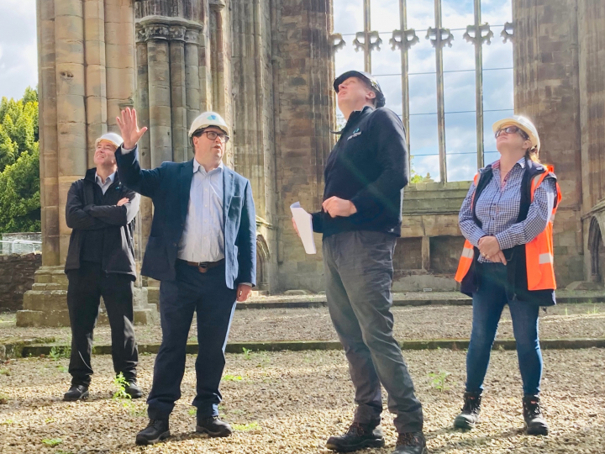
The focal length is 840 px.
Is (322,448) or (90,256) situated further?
(90,256)

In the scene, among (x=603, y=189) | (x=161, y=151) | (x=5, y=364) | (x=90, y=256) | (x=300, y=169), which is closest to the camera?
(x=90, y=256)

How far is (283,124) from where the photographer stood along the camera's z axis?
72.6 ft

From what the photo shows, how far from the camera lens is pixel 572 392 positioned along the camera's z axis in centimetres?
455

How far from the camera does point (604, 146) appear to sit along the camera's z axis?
18.7 meters

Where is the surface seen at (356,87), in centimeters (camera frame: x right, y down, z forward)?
(22, -57, 342)

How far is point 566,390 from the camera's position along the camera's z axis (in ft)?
15.1

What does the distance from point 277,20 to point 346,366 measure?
1771 cm

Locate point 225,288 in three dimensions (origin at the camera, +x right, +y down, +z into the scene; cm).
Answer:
(-34, 27, 366)

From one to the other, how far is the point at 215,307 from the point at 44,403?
4.58ft

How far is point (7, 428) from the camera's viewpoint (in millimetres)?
3788

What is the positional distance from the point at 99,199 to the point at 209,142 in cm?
133

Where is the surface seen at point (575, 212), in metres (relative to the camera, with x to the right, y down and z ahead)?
(6.54, -0.35, 19.99)

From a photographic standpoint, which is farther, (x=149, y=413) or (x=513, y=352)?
(x=513, y=352)

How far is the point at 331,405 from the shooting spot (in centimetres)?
429

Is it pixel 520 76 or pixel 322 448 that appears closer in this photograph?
pixel 322 448

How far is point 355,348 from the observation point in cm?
338

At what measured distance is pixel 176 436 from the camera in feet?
11.6

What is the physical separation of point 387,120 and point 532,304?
1041mm

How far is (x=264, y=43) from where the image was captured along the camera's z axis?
835 inches

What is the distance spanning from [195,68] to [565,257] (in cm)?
1070

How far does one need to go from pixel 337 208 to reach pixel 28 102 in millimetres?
35394

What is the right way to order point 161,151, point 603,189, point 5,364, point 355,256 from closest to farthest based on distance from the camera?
1. point 355,256
2. point 5,364
3. point 161,151
4. point 603,189
